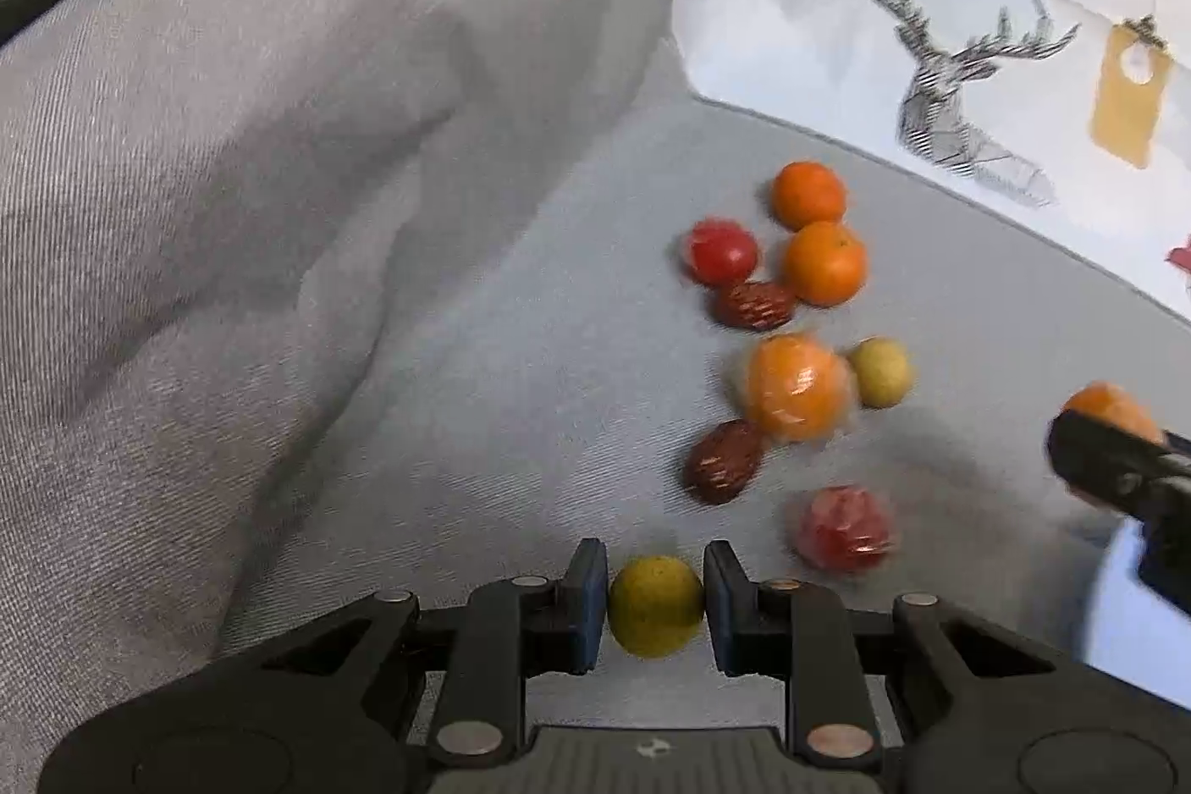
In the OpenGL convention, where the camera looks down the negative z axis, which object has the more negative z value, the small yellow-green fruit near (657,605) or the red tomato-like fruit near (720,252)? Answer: the red tomato-like fruit
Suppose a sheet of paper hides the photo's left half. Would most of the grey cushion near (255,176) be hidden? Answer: yes
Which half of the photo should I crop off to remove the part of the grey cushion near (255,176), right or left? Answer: left
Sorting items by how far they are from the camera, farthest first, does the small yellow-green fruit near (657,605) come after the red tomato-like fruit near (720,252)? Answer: yes
